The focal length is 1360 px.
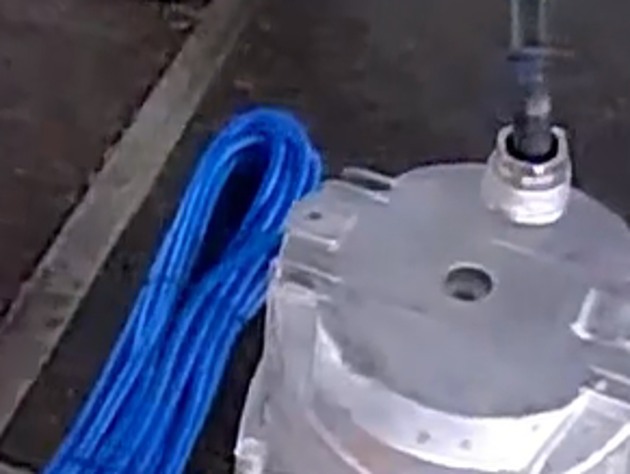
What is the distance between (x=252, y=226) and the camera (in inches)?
30.04

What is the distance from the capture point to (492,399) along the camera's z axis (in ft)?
1.234

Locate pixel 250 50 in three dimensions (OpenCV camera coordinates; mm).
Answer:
(-51, -146, 1067)

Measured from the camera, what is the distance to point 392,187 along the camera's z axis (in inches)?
17.19

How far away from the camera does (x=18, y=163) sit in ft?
2.964

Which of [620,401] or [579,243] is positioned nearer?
[620,401]

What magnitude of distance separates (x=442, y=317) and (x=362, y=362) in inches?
1.25

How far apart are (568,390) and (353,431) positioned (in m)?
0.060

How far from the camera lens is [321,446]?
1.310ft

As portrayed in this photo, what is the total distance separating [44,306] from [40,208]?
0.331 feet

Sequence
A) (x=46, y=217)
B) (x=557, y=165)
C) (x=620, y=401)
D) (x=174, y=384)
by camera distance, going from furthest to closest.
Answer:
(x=46, y=217)
(x=174, y=384)
(x=557, y=165)
(x=620, y=401)

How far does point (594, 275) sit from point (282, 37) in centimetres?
70.2

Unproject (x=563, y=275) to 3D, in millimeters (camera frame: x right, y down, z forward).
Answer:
(73, 11, 405)

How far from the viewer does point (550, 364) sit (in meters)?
0.383

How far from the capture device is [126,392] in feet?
2.257

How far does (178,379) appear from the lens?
27.49 inches

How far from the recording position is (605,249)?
0.414 m

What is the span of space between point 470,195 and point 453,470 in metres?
0.092

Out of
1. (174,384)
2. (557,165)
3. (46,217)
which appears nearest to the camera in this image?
(557,165)

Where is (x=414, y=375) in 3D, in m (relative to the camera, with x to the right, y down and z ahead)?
(0.027, 0.038, 0.379)

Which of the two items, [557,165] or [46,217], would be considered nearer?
[557,165]

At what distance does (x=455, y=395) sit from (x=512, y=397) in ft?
0.050

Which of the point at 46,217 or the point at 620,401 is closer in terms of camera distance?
the point at 620,401
